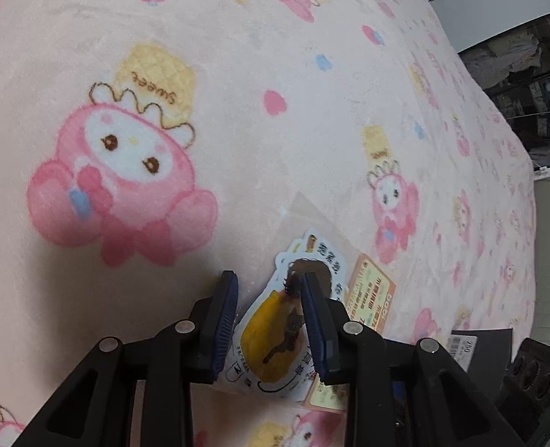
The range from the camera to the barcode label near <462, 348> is 10 inches.
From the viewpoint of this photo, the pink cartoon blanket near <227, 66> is 5 inches away.
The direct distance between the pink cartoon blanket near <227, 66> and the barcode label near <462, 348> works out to 16 inches.
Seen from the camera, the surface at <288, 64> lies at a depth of 6 inches.
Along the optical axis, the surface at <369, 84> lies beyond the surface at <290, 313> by 3 inches.
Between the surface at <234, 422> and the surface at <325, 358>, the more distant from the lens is the surface at <234, 422>.
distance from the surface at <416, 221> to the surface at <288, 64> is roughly 7 inches
